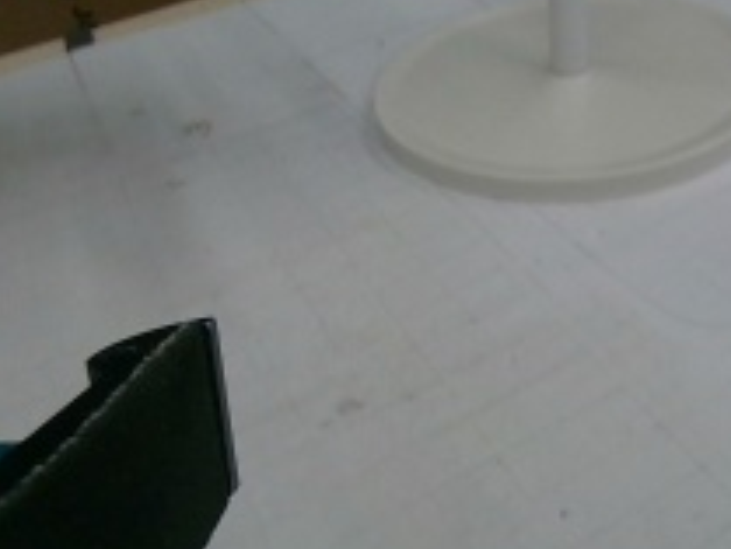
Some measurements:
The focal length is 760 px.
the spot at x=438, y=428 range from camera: 24.3 cm.
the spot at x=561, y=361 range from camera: 25.2 cm.
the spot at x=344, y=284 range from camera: 31.0 cm.
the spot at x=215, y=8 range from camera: 58.8 cm.
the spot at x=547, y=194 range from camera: 32.2 cm.
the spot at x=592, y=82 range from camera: 37.8 cm.
